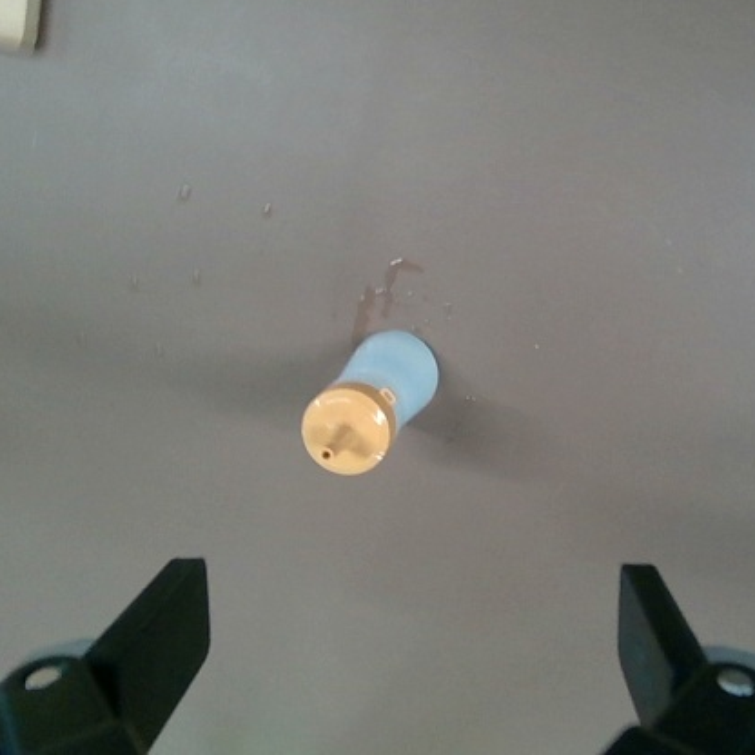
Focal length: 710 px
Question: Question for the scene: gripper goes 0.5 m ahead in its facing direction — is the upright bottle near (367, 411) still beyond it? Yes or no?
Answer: no

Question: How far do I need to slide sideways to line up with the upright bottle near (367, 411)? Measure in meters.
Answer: left 0.044 m

